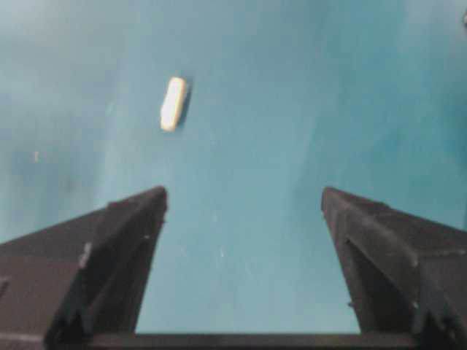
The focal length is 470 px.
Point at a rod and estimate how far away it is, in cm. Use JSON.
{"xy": [174, 104], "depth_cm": 25.1}
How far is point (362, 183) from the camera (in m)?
0.262
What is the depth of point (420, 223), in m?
0.109
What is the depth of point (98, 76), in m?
0.262
